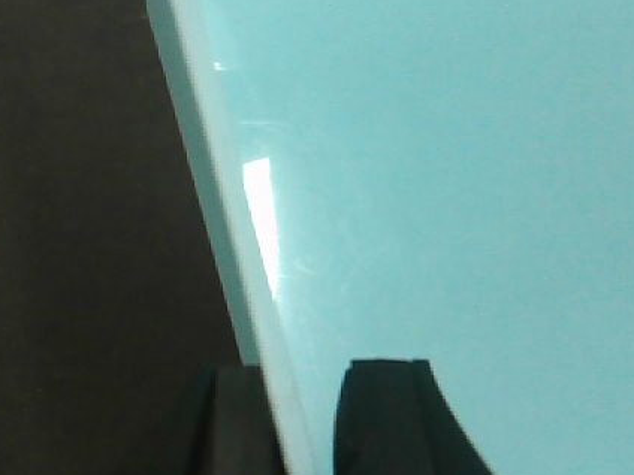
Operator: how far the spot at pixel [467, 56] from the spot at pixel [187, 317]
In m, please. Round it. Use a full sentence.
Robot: The distance from the spot at pixel [467, 56] to the spot at pixel [187, 317] is 0.31 meters.
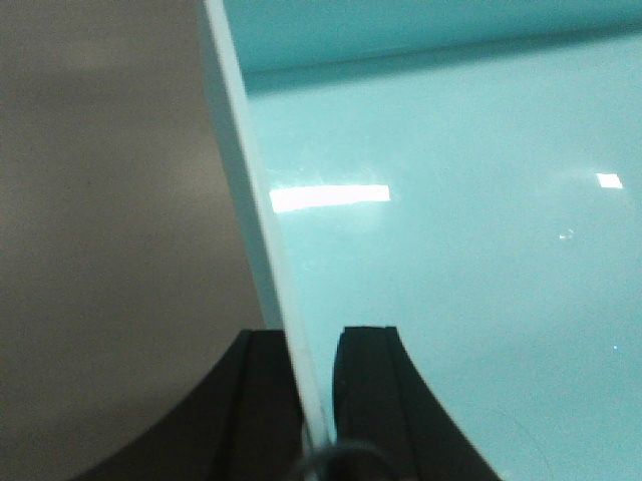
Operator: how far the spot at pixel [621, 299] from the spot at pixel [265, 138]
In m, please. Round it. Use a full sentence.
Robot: The distance from the spot at pixel [621, 299] to the spot at pixel [265, 138] is 0.18 meters.
